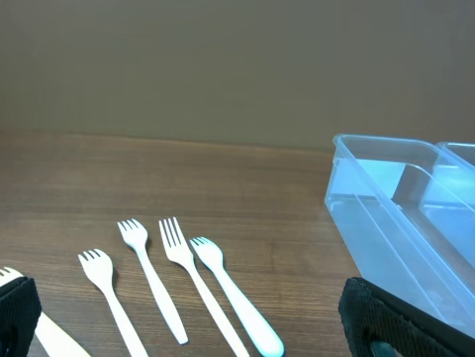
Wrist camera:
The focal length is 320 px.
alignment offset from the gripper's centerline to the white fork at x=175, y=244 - left: 0.7 in / down: 6.1 in
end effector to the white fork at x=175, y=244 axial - 8.8 in
